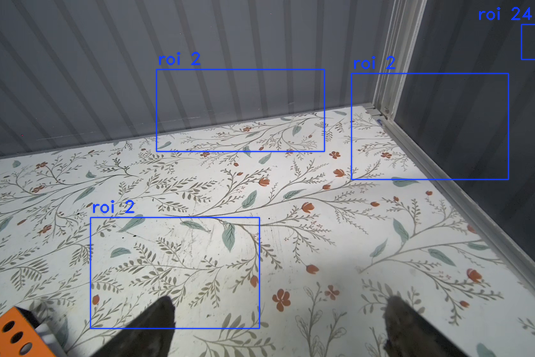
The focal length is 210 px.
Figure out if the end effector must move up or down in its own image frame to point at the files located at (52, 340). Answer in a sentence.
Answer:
Shift down.
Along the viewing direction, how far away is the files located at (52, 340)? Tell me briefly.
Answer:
Close to 7.1 in.
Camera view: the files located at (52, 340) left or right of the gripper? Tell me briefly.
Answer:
left
